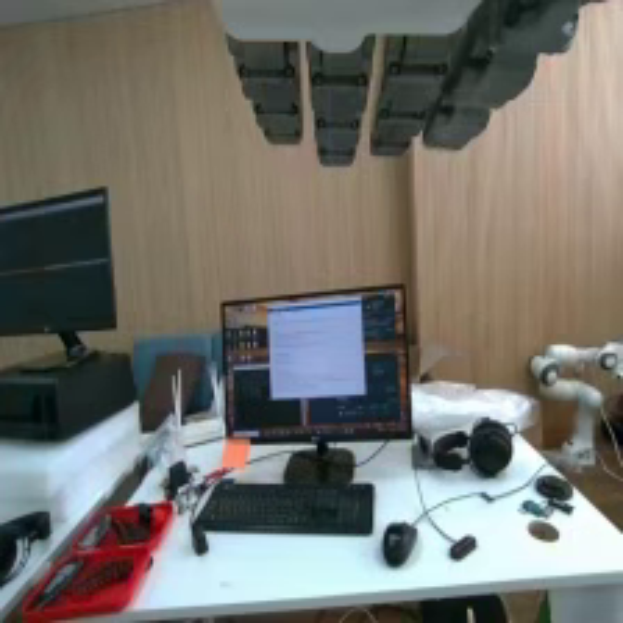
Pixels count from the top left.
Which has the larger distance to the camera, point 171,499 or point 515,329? point 515,329
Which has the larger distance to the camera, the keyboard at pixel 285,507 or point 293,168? point 293,168
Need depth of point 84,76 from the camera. approx. 7.7 feet
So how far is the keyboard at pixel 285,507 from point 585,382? approx. 7.9 feet
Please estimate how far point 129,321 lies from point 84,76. approx. 3.9 feet
